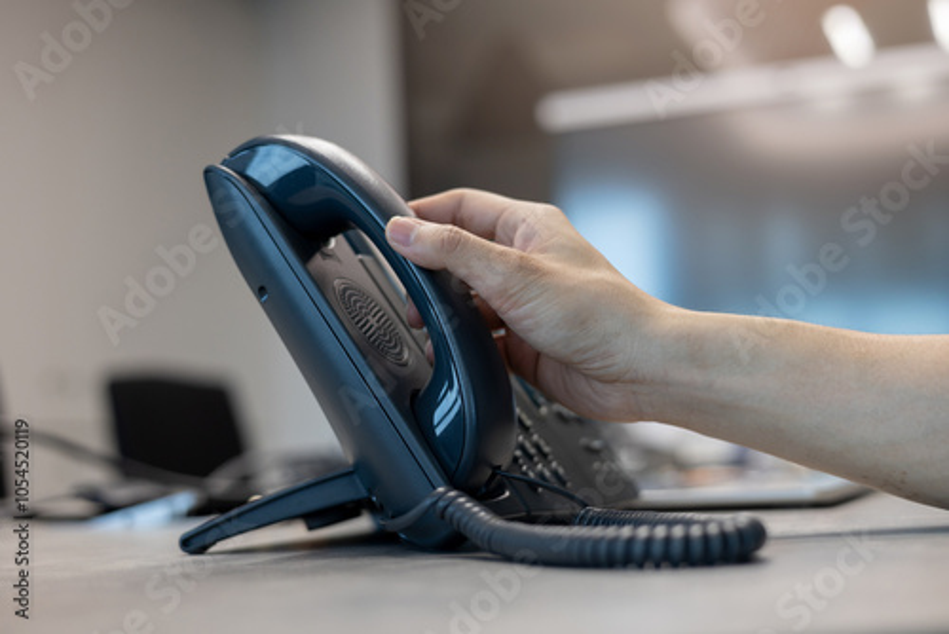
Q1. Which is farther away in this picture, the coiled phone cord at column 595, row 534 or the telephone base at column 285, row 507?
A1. telephone base

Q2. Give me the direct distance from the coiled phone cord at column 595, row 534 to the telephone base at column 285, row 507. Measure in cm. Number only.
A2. 20.4

